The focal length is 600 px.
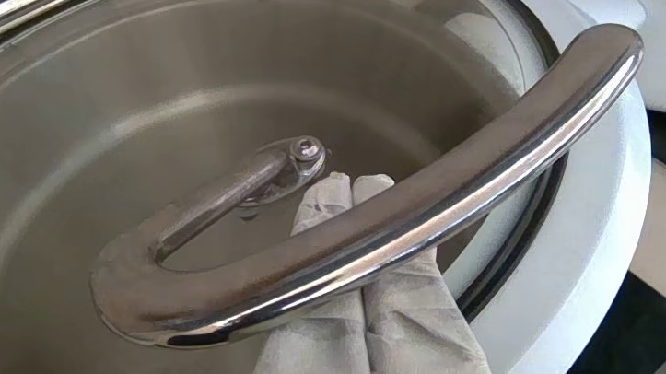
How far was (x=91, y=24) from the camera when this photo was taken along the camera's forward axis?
14.58 inches

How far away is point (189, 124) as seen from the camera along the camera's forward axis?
1.289 feet

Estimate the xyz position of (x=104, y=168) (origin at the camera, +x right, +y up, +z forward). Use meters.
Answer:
(-0.145, 0.012, 0.374)

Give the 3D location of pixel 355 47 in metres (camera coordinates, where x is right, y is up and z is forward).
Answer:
(0.012, 0.080, 0.352)

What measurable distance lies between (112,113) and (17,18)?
0.08 metres

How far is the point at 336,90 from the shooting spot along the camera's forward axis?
371 mm

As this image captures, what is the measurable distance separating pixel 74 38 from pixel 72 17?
2.2cm

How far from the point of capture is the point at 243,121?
392mm

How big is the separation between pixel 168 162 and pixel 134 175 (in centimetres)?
2.3

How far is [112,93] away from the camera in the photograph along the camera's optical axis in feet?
1.25

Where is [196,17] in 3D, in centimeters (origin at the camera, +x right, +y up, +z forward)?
(-8.6, 10.6, 38.1)

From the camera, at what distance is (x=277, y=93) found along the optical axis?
390 millimetres

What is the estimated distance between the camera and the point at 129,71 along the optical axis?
38.3 cm

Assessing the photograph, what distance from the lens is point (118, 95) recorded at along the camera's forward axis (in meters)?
0.38

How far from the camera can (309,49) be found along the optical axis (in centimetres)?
36.9
